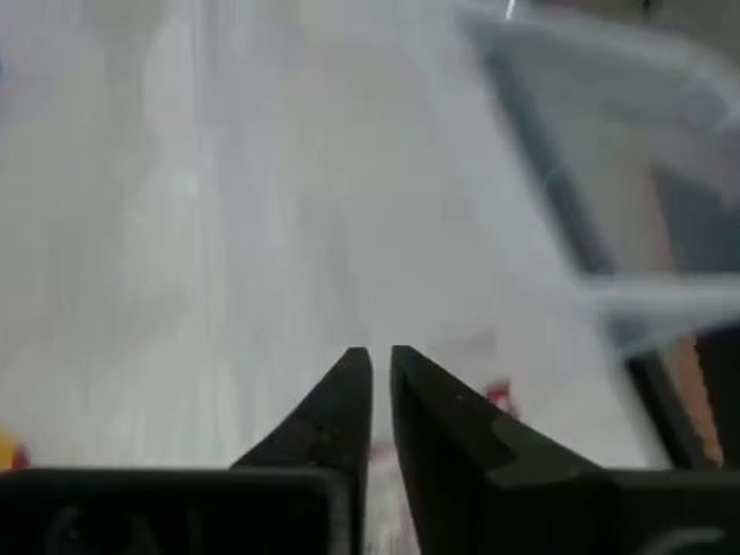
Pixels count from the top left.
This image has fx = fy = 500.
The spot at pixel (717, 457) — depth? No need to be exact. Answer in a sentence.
From the viewpoint of this photo, the spot at pixel (717, 457) is 35cm away.
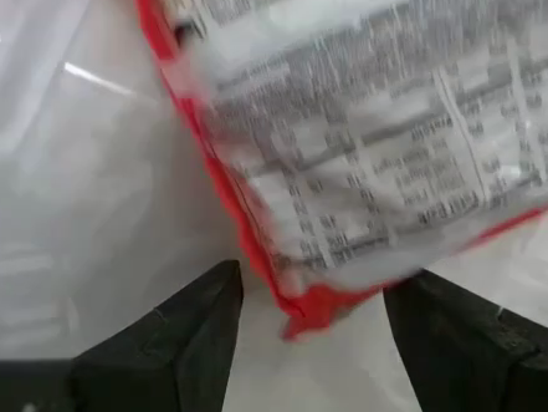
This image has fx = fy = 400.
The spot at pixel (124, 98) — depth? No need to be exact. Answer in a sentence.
From the viewpoint of this photo, the spot at pixel (124, 98) is 10cm away.
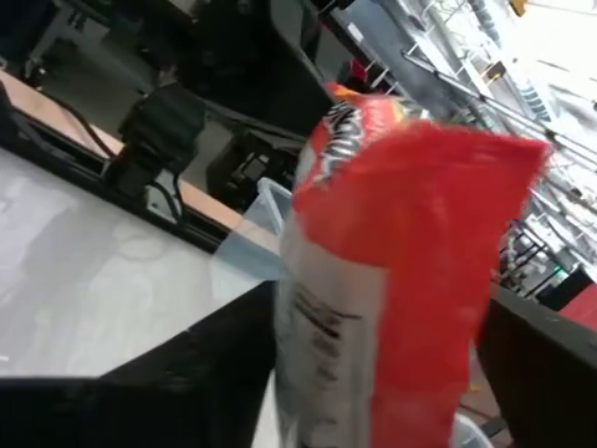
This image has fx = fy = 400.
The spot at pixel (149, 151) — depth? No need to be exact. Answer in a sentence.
From the viewpoint of this photo, the spot at pixel (149, 151) is 52cm away.
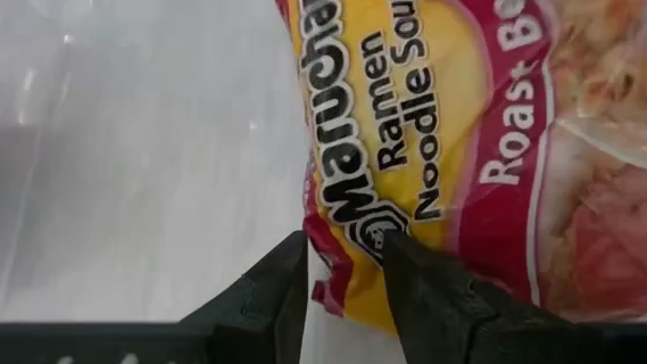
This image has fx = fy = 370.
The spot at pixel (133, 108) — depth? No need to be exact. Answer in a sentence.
From the viewpoint of this photo, the spot at pixel (133, 108) is 16cm away.
